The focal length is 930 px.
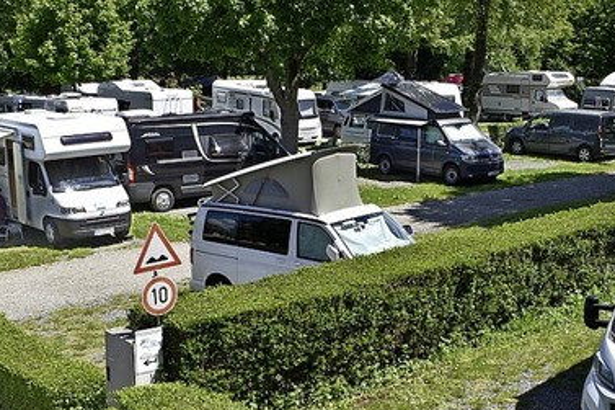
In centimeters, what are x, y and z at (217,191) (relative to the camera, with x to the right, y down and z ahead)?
(-134, -19, 1382)

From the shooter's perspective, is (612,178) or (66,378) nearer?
(66,378)

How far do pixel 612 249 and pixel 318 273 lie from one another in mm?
5440

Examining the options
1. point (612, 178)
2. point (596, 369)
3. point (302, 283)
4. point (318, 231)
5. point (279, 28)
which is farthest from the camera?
point (612, 178)

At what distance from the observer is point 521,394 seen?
10.3m

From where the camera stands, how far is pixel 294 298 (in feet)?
32.2

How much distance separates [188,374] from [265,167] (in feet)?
16.1

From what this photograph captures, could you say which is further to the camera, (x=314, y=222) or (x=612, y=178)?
(x=612, y=178)

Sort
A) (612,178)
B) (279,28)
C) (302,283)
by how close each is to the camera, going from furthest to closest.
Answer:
1. (612,178)
2. (279,28)
3. (302,283)

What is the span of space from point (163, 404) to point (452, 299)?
469cm

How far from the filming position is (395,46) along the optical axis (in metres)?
23.0

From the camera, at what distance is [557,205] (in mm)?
22802

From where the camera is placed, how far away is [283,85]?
80.2ft

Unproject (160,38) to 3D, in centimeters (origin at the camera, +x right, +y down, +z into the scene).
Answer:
(-353, -400, 2208)

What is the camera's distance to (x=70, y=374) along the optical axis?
30.8 ft

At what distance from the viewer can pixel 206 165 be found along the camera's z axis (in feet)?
74.4

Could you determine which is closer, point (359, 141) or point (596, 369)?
point (596, 369)

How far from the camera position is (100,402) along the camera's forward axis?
9017 millimetres

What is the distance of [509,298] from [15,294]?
27.0 feet

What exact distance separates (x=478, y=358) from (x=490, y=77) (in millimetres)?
33870

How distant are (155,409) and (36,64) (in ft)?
95.9

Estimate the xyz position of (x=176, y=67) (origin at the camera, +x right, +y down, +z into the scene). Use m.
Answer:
(-7.10, -7.45, 50.10)

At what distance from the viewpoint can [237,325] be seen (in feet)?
30.2
